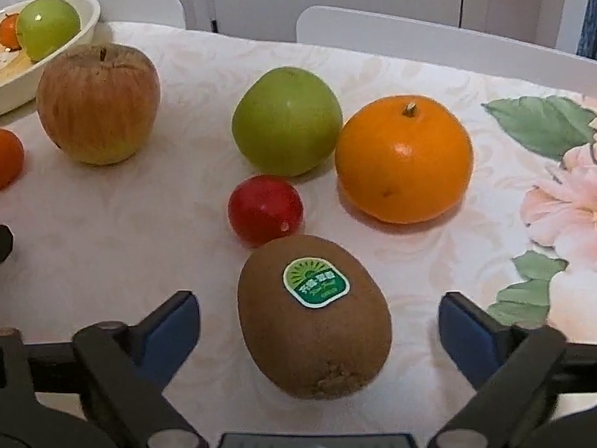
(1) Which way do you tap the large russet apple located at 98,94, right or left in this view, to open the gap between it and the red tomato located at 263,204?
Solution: left
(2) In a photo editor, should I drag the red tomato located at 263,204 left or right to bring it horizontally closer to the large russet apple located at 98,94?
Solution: left
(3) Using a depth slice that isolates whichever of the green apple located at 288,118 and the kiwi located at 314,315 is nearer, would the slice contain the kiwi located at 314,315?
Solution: yes
